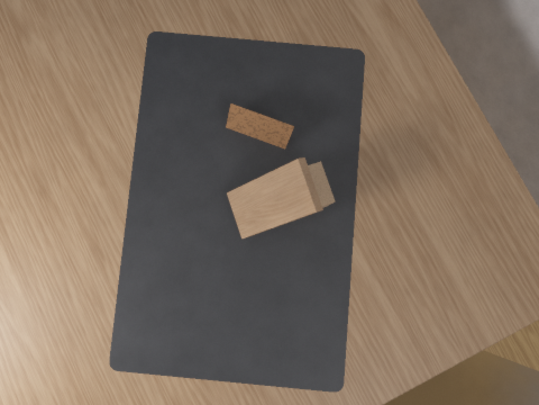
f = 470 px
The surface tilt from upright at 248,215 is 43°.
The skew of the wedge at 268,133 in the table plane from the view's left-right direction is 20°.
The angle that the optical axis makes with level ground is 82°.
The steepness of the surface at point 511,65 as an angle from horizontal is 90°.
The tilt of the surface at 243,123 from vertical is 24°.
